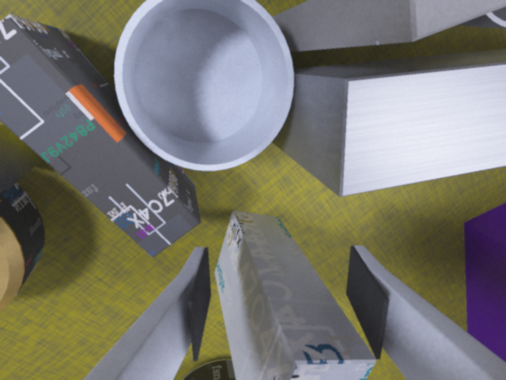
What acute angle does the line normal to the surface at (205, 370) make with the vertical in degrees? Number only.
90
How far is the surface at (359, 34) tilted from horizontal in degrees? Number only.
90
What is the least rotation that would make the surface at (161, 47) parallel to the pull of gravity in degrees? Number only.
90
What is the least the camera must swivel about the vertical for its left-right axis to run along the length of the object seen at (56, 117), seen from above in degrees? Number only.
57
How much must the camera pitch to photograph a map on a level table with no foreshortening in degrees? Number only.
27
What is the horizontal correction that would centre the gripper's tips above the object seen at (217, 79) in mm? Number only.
75
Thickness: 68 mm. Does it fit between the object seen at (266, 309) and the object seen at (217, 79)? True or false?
false
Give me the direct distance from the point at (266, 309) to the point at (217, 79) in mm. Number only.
112
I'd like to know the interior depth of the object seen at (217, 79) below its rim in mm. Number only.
39
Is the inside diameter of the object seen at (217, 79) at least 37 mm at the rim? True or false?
true
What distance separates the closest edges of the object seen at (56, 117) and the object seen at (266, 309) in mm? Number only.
30
